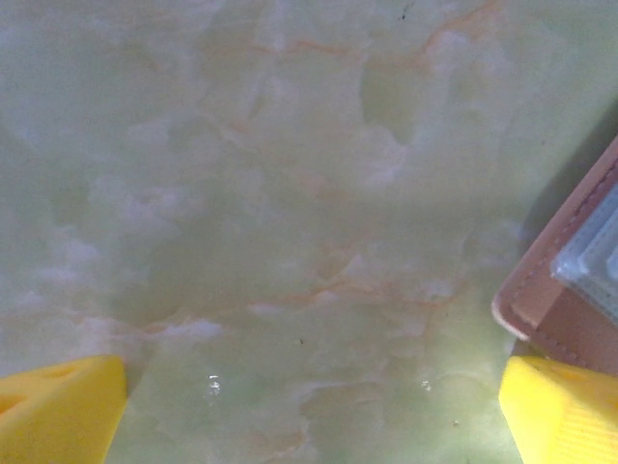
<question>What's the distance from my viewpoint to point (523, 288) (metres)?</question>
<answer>0.089</answer>
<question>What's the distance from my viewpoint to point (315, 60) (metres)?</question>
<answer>0.088</answer>
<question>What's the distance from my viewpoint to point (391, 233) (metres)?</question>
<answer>0.091</answer>
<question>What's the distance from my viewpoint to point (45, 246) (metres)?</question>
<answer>0.092</answer>
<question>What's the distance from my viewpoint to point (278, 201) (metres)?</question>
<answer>0.091</answer>
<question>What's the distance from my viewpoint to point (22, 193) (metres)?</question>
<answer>0.091</answer>
